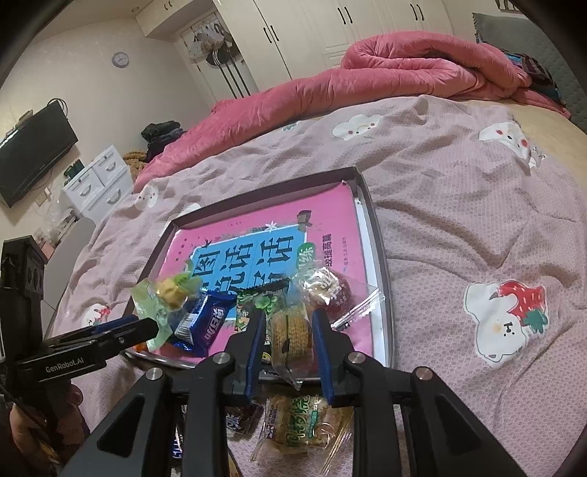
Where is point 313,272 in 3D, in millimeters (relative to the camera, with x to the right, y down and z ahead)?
(16, 12, 166)

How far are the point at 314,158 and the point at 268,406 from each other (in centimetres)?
31.5

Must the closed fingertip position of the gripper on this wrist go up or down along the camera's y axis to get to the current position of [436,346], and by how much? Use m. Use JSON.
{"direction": "down", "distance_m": 0.024}

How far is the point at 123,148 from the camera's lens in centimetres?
147.1

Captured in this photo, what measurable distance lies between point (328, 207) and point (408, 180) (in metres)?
0.099

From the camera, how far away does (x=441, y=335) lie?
12.4 cm

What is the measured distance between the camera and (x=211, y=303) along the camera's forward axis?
20.1 cm

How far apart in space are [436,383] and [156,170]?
2.735 feet

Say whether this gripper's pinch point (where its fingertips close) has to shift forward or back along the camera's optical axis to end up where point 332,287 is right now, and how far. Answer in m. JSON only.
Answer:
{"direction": "forward", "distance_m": 0.023}

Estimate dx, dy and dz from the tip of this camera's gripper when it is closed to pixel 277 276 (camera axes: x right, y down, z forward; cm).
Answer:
(-1.4, -1.8, 8.9)

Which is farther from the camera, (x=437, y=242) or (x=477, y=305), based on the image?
(x=437, y=242)

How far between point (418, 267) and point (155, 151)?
209.3 centimetres

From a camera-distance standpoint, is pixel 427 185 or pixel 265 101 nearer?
pixel 427 185

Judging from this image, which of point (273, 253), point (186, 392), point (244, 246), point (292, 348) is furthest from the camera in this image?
point (244, 246)

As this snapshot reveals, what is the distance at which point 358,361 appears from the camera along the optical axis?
0.072m

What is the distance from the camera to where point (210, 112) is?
268.4cm

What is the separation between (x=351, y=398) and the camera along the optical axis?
0.061 m

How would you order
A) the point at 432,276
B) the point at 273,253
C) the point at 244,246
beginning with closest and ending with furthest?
the point at 432,276
the point at 273,253
the point at 244,246

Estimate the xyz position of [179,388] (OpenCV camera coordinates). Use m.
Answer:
(-0.038, 0.045, 0.061)

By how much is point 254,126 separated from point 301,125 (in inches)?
8.86

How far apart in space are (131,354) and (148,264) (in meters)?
0.138

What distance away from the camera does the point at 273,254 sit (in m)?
0.240

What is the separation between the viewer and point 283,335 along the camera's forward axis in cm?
12.4

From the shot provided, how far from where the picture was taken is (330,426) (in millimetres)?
103

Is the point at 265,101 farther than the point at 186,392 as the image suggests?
Yes

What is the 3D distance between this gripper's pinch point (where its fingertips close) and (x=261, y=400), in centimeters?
7.5

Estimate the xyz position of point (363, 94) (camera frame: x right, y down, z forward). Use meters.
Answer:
(0.202, -0.455, 0.487)
